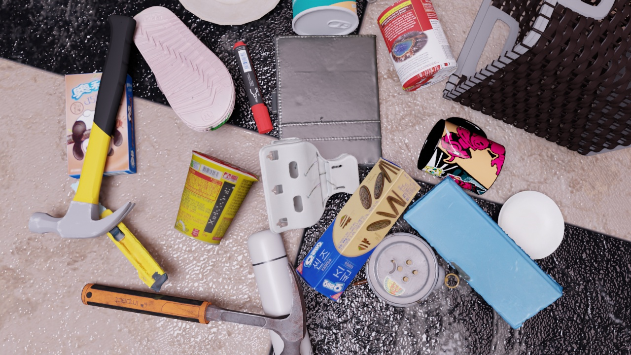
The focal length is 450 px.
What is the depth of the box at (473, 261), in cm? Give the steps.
Opposite edges: (425, 194), (541, 310)
Actual size ≈ 24.0 cm
Apparent size = √((541 - 425)² + (310 - 194)²) = 164 px
Distance from the camera = focal length · actual size / apparent size = 450 · 24.0 / 164 = 65.9 cm
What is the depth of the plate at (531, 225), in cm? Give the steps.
Opposite edges: (509, 197), (558, 246)
Actual size ≈ 10.7 cm
Apparent size = √((558 - 509)² + (246 - 197)²) = 69 px
Distance from the camera = focal length · actual size / apparent size = 450 · 10.7 / 69 = 69.8 cm
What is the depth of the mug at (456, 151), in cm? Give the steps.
Opposite edges: (426, 137), (501, 169)
Actual size ≈ 12.2 cm
Apparent size = √((501 - 426)² + (169 - 137)²) = 82 px
Distance from the camera = focal length · actual size / apparent size = 450 · 12.2 / 82 = 67.0 cm
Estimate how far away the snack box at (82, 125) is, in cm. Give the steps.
Opposite edges: (100, 73), (104, 175)
Actual size ≈ 15.0 cm
Apparent size = √((104 - 100)² + (175 - 73)²) = 102 px
Distance from the camera = focal length · actual size / apparent size = 450 · 15.0 / 102 = 66.2 cm
